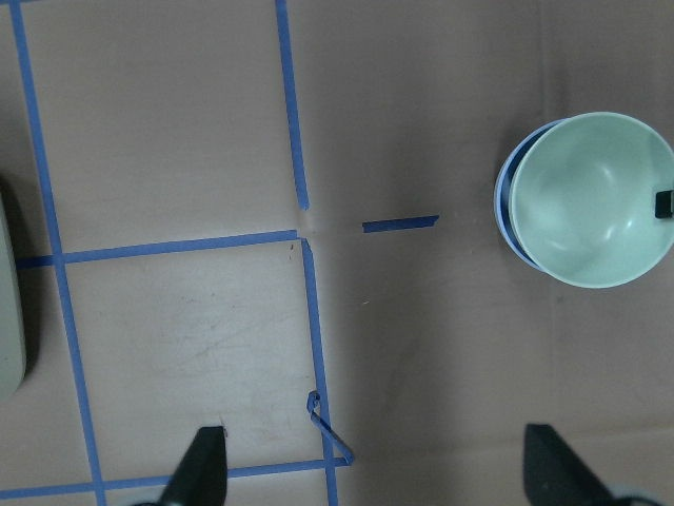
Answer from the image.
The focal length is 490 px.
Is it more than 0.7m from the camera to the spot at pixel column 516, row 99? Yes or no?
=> no
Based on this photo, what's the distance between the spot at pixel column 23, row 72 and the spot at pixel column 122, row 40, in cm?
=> about 9.7cm
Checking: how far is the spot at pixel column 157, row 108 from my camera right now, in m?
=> about 0.452m
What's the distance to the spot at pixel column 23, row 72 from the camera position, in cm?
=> about 44.6cm
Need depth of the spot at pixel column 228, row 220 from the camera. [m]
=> about 0.467m
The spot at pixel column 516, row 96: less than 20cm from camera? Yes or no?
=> no
